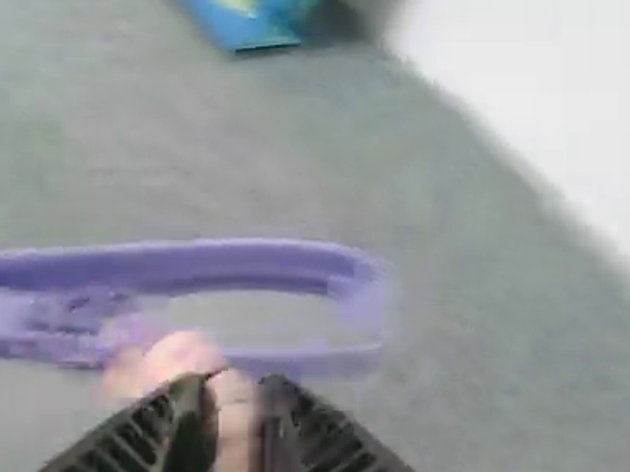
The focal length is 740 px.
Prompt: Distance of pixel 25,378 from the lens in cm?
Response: 36.8 cm

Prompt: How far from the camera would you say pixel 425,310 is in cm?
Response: 46.7 cm

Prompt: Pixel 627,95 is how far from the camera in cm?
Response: 51.0 cm

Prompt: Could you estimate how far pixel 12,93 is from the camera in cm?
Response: 49.3 cm

